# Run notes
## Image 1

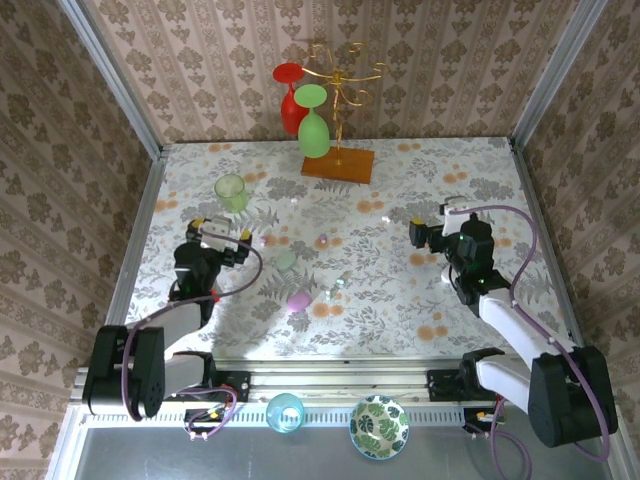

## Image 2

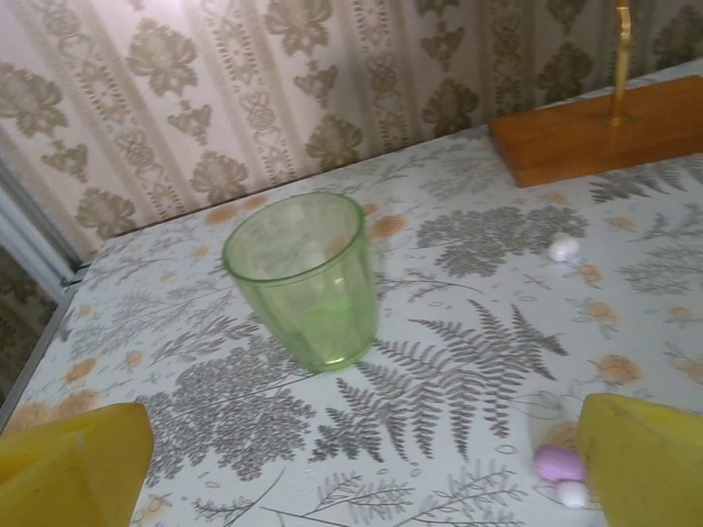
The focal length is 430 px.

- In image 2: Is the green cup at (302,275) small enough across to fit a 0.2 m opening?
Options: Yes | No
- Yes
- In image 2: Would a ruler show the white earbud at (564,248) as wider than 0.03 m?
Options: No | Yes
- No
